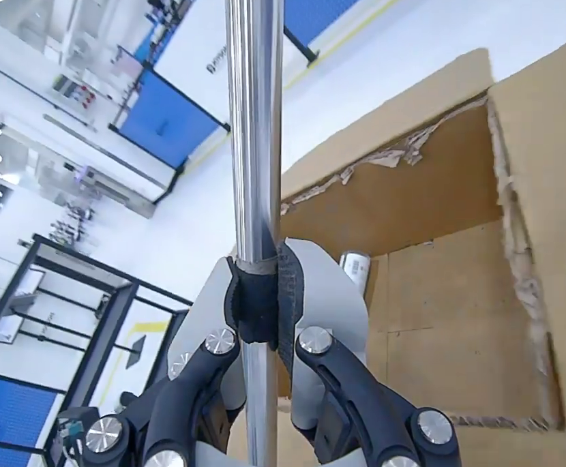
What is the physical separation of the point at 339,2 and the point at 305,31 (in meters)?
0.36

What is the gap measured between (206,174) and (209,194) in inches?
21.76

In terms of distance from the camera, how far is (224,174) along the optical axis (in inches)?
134.72

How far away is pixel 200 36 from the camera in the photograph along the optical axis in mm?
3073

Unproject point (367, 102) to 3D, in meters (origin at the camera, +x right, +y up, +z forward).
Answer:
(0.477, 0.775, 1.966)

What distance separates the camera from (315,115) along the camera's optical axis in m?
2.43

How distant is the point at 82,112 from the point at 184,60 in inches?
74.53

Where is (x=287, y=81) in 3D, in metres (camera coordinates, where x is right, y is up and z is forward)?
(0.005, 1.474, 3.269)

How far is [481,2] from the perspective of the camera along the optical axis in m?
1.59

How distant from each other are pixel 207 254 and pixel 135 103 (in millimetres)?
2406

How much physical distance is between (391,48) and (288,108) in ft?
3.51

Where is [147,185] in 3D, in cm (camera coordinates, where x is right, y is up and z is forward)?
(-198.6, 67.2, 479.2)

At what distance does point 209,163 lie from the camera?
4028 millimetres

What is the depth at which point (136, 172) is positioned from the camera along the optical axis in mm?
4618

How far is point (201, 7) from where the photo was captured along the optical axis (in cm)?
284.0

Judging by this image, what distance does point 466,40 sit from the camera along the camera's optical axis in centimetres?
153.9

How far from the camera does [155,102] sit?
3.90 m
